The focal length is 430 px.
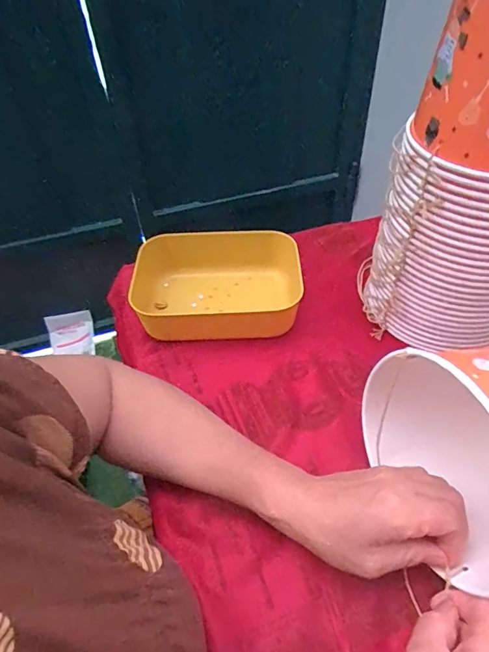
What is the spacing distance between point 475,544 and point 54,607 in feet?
0.921

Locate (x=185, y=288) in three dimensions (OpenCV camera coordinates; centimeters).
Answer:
(-7.9, -5.0, 56.7)

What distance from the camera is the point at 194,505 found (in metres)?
0.369

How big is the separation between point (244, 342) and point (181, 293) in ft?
0.418

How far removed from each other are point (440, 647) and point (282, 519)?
118 mm

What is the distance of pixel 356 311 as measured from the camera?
518mm

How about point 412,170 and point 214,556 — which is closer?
point 214,556

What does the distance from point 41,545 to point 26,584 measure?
1.9 cm

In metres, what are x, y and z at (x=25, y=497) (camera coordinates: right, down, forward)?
(-0.113, 0.088, 0.220)

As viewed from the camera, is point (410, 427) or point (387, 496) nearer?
point (387, 496)

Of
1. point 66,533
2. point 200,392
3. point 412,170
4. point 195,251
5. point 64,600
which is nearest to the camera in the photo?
point 64,600

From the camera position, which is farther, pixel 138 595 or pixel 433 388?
pixel 433 388

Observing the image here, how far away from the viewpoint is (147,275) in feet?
1.849

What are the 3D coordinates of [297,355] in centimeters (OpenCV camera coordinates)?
(5.9, 3.3, 47.9)

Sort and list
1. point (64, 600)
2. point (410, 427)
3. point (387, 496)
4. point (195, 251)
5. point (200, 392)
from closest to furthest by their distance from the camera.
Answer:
point (64, 600), point (387, 496), point (410, 427), point (200, 392), point (195, 251)

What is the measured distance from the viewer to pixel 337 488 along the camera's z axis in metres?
0.315

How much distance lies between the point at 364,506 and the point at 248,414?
16.5 cm

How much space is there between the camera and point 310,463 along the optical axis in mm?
395

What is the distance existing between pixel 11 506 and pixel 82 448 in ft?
0.270

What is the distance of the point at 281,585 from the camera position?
0.328 m

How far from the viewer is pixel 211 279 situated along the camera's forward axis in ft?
1.845

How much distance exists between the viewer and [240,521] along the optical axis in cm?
35.5

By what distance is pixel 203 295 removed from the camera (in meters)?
0.555
